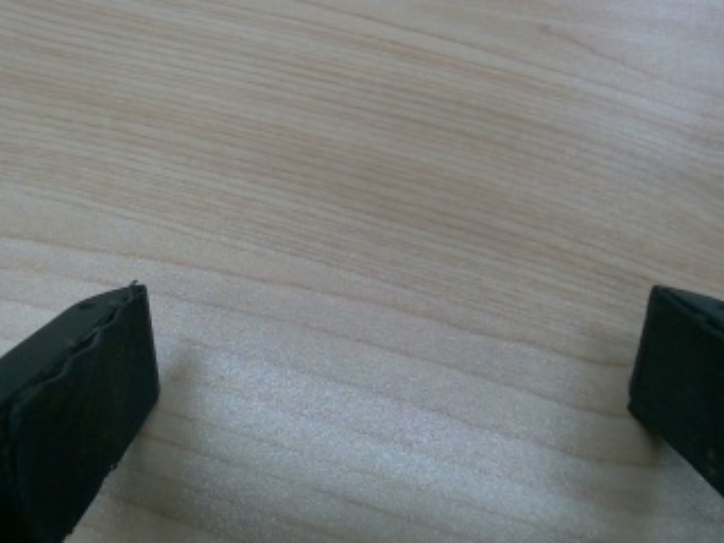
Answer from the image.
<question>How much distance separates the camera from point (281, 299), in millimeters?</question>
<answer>About 106 millimetres.</answer>
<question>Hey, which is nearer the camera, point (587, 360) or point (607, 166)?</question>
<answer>Point (587, 360).</answer>
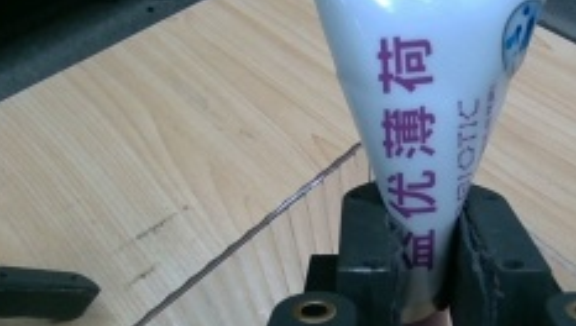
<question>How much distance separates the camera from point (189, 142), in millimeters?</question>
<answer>About 317 millimetres.</answer>
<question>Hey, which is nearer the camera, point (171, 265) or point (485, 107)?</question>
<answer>Point (485, 107).</answer>
